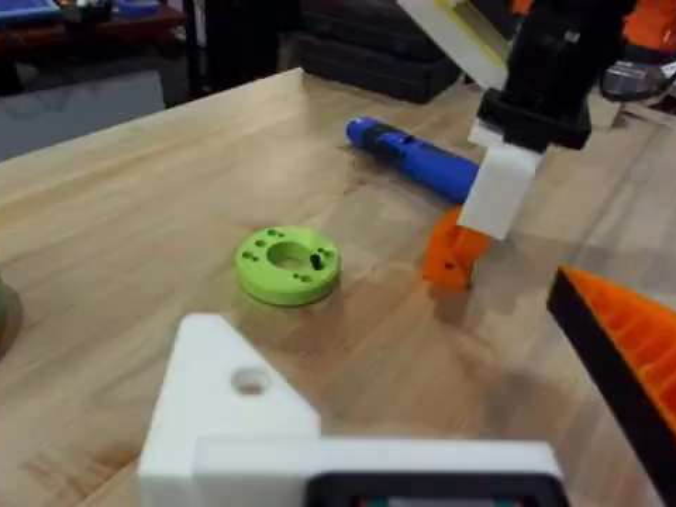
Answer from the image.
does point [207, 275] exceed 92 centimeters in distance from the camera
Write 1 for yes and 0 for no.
0
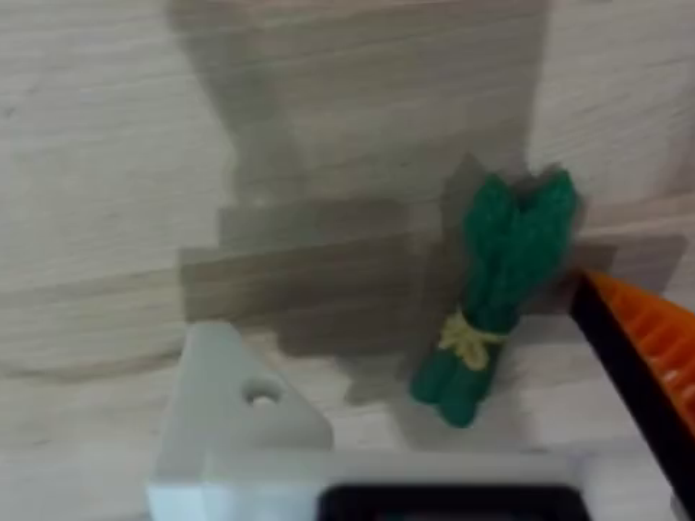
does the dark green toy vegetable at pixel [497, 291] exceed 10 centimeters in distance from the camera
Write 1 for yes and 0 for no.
1
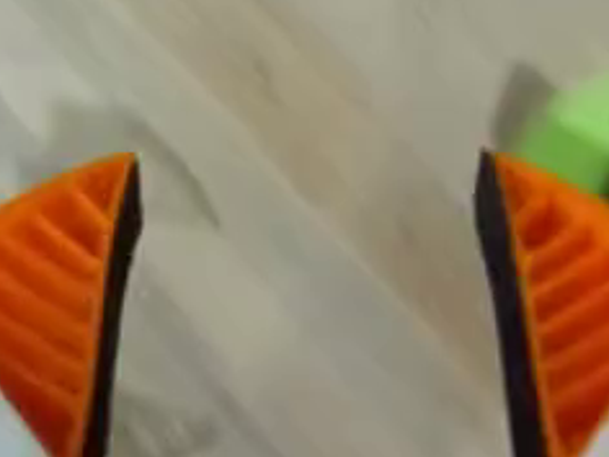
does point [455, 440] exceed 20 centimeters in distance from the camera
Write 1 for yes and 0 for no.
1
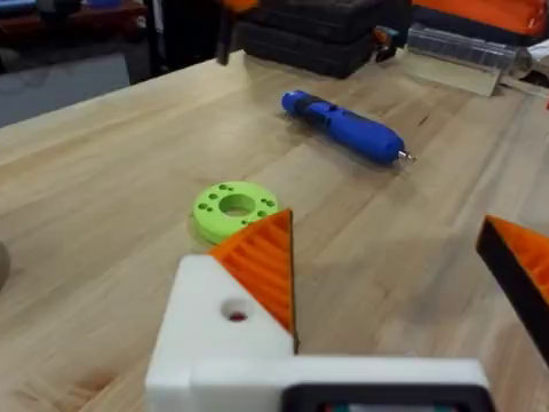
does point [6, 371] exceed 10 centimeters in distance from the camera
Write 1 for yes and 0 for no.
1
